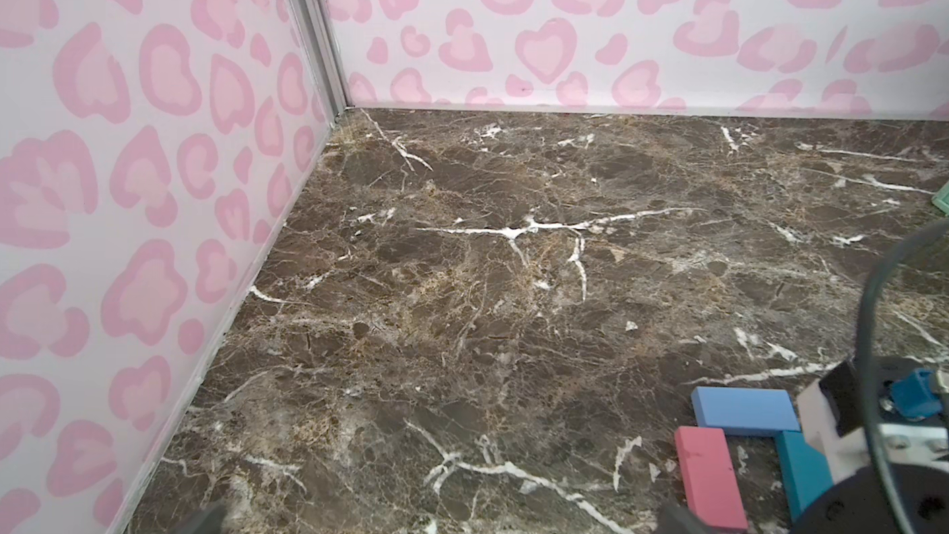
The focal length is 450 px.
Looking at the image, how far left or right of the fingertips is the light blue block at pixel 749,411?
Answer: Right by 22.2 cm.
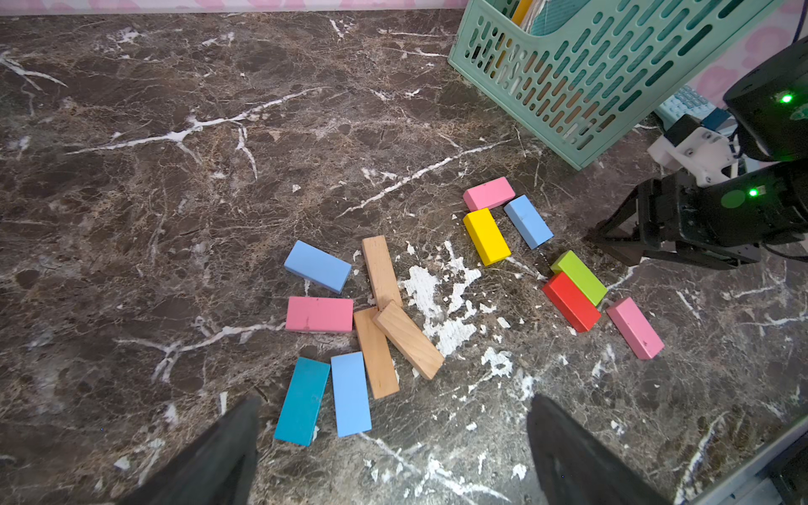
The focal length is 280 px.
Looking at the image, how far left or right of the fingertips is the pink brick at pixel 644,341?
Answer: Right by 28.2 cm.
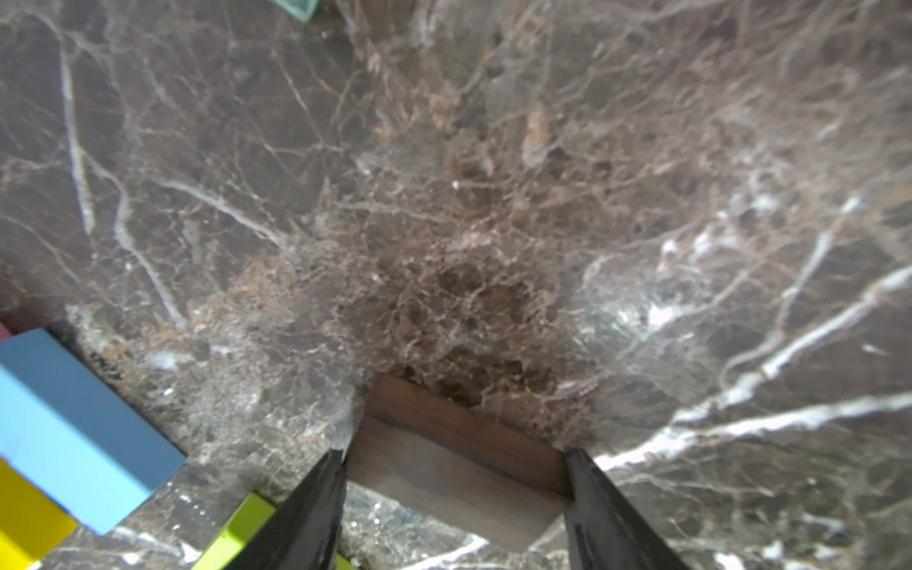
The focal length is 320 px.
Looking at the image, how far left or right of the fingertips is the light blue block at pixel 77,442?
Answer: Left by 11.3 cm.
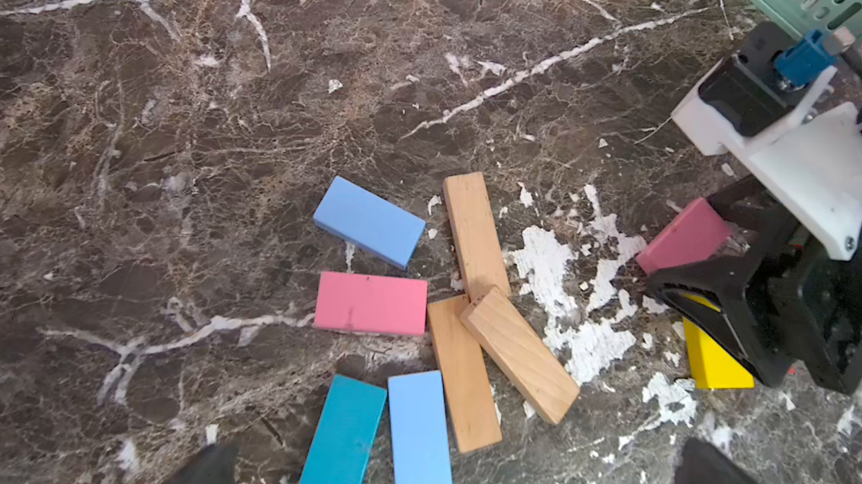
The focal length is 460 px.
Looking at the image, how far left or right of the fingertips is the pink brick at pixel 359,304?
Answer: Left by 5.5 cm.
